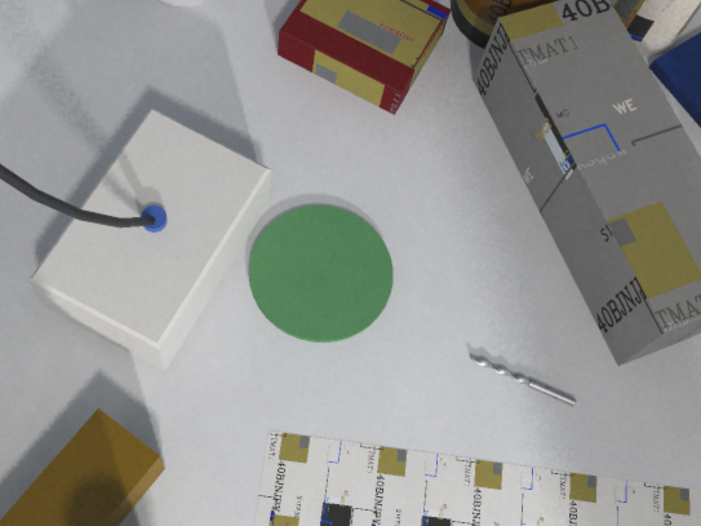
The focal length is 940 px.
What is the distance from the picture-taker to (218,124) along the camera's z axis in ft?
1.935

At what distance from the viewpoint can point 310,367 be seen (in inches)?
21.17

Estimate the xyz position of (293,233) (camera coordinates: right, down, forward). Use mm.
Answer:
(-34, -18, 564)

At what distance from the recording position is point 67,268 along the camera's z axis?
49.5 cm

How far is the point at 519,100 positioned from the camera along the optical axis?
1.868 ft

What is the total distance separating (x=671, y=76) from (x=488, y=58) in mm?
135

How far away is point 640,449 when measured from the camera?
21.32 inches

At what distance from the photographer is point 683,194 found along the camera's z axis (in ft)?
1.737

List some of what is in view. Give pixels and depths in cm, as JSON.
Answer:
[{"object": "box", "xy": [616, 177], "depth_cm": 52.8}]

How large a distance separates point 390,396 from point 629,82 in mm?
231

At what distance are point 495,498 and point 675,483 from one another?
0.351ft

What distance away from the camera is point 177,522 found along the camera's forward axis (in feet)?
1.634

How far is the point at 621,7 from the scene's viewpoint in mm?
615

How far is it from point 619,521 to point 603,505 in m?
0.012

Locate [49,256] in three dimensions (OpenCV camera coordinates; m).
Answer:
(-0.157, -0.003, 0.496)
